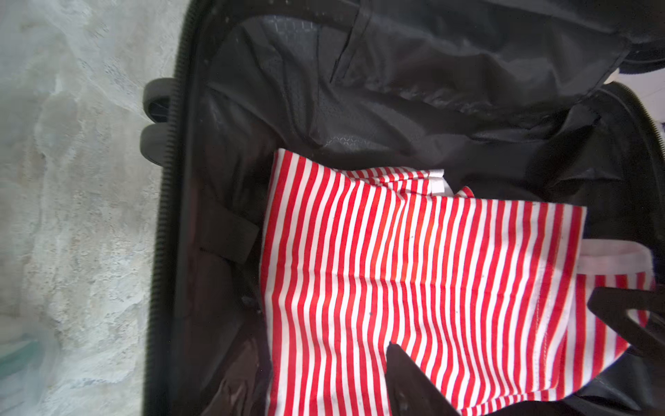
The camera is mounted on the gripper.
**Question:** Find the left/right offset of the wheel seen at 158,98 relative to the tips of the gripper. I need it in inches.
**Answer:** 4.0 inches to the left, roughly.

**Question:** Find the left/right offset of the red-and-white striped garment seen at 446,276 relative to the tips of the gripper. I need it in inches.
**Answer:** 4.2 inches to the right, roughly.

**Question:** up or down in the picture so the gripper points at the wheel seen at 158,98
**Answer:** In the picture, up.

**Question:** How far does the hand have to reach forward to get level with the wheel seen at 158,98, in inches?
**Answer:** 4.1 inches forward.

**Question:** Distance of the red-and-white striped garment seen at 446,276 from the lens, in inches?
**Answer:** Its depth is about 7.7 inches.

